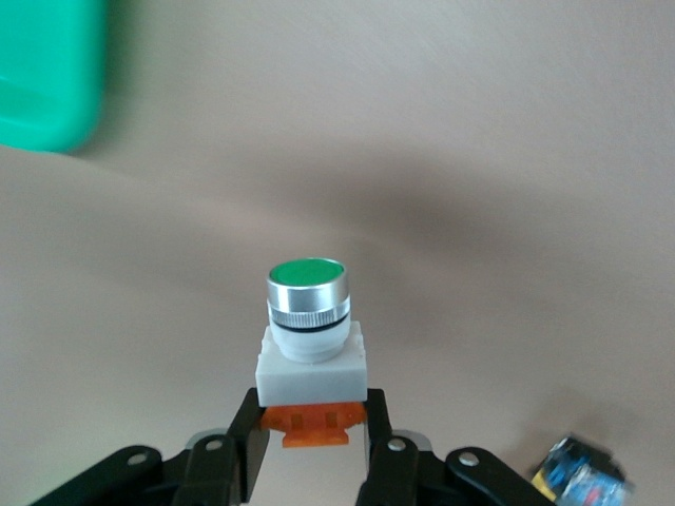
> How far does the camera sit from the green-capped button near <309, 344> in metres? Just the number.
0.132
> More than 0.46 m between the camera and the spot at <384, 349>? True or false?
False.
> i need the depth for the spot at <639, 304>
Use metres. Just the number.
0.223
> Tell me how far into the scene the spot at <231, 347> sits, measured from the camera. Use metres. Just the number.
0.265
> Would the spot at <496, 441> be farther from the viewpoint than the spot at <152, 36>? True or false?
True.
